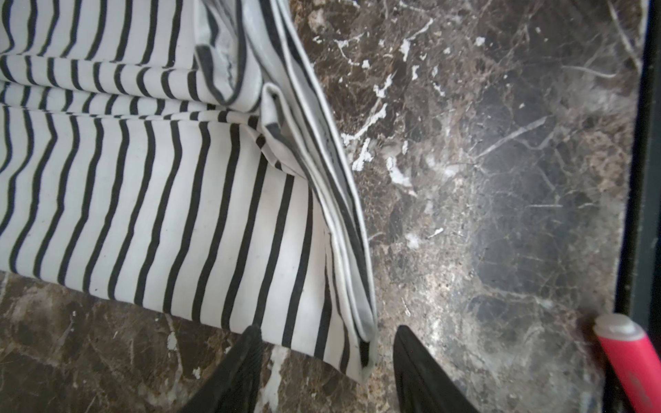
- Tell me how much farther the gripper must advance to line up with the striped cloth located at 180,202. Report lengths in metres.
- 0.07 metres from the fingertips.
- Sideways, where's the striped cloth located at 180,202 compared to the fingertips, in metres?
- 0.09 metres left or so.
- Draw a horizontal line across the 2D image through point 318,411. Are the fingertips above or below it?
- The fingertips appear above point 318,411 in the 2D image.
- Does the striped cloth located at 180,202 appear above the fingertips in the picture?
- Yes.
